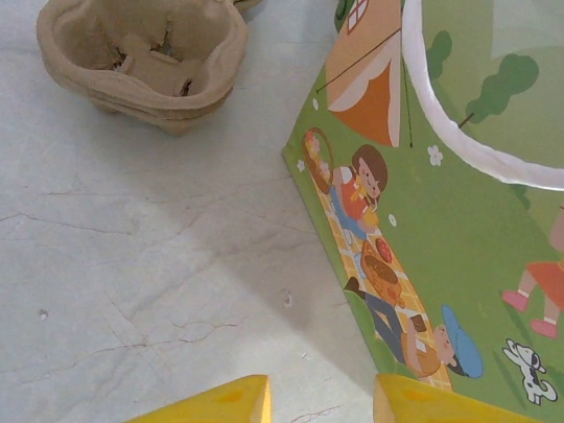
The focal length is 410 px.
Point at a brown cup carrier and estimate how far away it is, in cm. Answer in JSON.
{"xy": [154, 55], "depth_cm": 28.0}
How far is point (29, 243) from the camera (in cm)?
22.8
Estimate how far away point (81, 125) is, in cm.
26.2
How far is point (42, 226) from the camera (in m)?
0.23
